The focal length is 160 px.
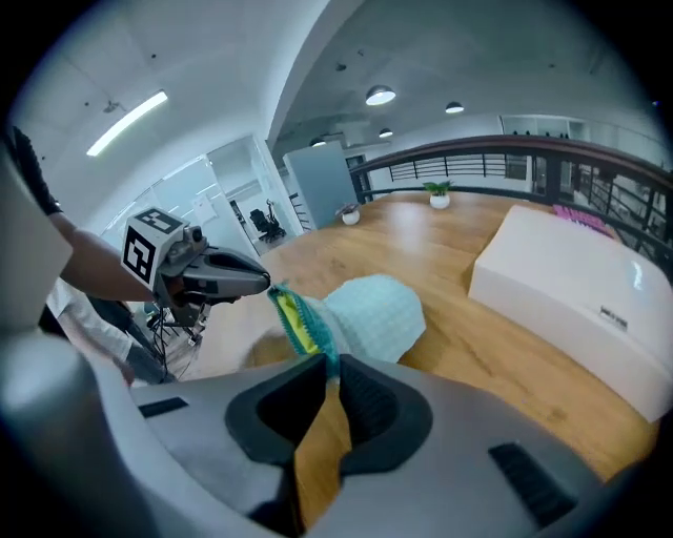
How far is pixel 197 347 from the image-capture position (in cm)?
151.4

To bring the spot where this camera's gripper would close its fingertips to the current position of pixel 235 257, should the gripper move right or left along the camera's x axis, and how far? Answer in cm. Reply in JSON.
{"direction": "left", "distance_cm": 13.5}

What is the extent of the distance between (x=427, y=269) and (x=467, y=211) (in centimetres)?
31.2

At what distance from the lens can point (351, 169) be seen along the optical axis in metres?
1.180

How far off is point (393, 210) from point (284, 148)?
519.6cm

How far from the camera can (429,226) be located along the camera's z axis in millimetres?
359

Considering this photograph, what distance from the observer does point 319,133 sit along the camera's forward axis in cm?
400.0

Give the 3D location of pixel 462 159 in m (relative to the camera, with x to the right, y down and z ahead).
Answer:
(4.061, -3.747, 3.621)

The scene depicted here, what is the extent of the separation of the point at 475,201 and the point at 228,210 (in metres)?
3.188

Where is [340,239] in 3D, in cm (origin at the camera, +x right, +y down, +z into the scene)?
(1.3, -11.0, 47.3)

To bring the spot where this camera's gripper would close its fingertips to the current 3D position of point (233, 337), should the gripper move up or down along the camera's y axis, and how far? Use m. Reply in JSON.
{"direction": "down", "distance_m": 0.066}

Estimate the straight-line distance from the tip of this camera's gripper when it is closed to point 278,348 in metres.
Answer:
0.141

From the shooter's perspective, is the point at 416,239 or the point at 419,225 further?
the point at 419,225

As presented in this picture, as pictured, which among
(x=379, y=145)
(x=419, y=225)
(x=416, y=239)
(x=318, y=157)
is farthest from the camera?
(x=379, y=145)

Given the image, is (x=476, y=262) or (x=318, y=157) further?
(x=318, y=157)

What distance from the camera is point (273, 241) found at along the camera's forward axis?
4.366 metres

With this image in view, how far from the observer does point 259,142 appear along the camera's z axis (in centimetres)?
213.2

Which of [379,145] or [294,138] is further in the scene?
[379,145]

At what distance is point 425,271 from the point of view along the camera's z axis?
0.783 feet

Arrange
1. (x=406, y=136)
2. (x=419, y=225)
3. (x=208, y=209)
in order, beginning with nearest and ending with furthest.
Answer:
(x=419, y=225) → (x=208, y=209) → (x=406, y=136)

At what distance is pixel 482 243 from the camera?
0.238m

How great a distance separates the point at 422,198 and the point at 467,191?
10.03 inches

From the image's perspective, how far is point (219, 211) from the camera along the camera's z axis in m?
2.290

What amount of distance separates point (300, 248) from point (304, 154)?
355 millimetres

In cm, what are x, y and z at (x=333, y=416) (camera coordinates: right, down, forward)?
(-0.2, 13.5, 12.2)

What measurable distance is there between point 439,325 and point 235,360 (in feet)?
0.975

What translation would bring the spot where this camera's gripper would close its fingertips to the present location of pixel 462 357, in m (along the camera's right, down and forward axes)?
(0.131, 0.028, 0.015)
